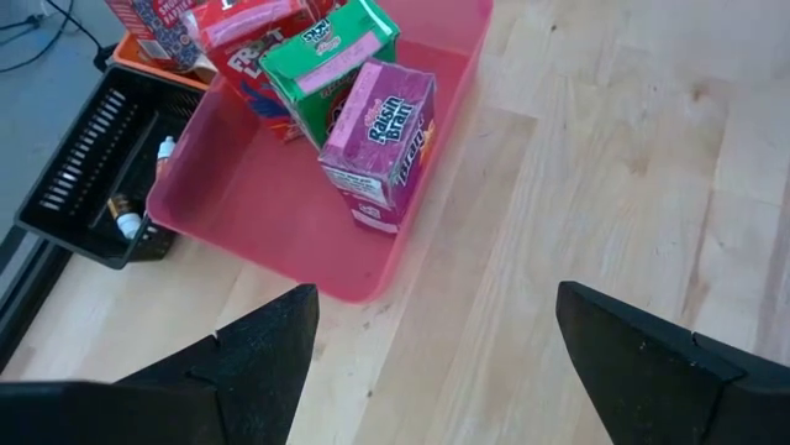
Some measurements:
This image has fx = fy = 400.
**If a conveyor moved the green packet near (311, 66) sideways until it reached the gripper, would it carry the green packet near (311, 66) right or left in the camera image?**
Right

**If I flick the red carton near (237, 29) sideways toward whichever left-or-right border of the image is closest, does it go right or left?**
Left

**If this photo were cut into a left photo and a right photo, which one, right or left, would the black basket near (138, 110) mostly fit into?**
Left

